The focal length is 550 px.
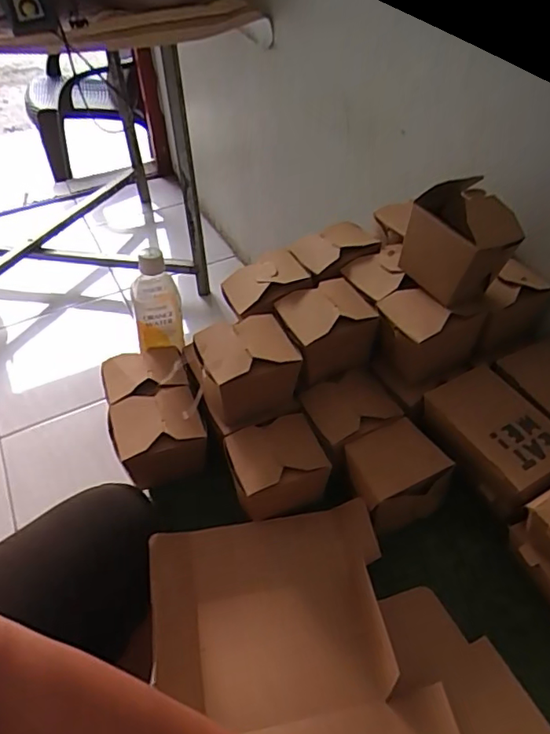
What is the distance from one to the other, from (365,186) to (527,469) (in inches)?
50.64

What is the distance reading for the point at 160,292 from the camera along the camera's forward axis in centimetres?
73.4

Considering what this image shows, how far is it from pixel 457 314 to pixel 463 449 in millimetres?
147

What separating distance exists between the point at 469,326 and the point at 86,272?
1.440 metres

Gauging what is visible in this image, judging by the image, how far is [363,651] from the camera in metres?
0.531

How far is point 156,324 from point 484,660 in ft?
1.698

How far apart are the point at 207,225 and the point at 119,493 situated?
1367 millimetres

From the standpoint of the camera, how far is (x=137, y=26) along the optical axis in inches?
39.47

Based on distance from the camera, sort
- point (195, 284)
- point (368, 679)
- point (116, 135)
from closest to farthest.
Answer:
point (368, 679)
point (195, 284)
point (116, 135)

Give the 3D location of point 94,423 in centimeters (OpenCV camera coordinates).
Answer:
(-43.3, 13.5, 132.0)

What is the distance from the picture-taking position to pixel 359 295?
2.143 ft

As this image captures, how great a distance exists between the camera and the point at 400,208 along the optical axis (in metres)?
0.760

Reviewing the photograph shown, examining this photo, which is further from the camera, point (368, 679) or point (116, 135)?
point (116, 135)

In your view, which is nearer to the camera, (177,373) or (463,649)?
(463,649)

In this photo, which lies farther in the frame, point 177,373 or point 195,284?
point 195,284

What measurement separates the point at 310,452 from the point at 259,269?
0.235 m

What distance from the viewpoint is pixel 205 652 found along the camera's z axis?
0.536m

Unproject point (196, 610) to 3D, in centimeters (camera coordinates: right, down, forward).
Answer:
(-7.9, 24.7, 55.9)

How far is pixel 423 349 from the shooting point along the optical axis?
1.988 ft

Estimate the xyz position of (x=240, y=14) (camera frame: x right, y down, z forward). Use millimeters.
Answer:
(-63, -632, 986)

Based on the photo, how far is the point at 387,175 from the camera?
1.586 meters

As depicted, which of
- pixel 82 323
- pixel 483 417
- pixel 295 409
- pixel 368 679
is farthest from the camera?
pixel 82 323

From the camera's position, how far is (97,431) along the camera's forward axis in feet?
4.322
